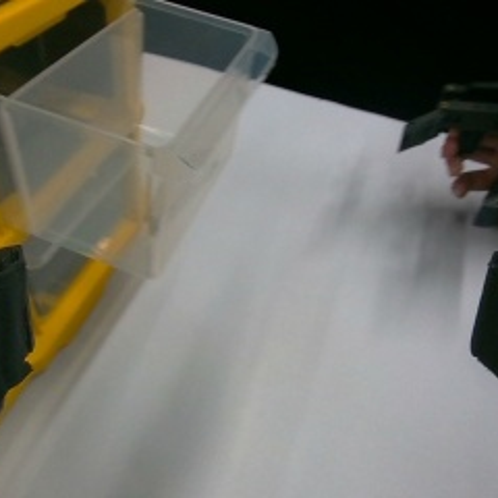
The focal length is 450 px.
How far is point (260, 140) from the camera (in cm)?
50.9
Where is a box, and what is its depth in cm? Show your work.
Pixel: (113, 204)
Edges: (16, 197), (251, 91)
Size in the image = √((251 - 16)² + (197 - 91)²) = 258 px
Actual size ≈ 11.6 cm
Distance = focal length · actual size / size in the image = 450 · 11.6 / 258 = 20.2 cm
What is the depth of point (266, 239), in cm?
40.8
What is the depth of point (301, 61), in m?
0.635
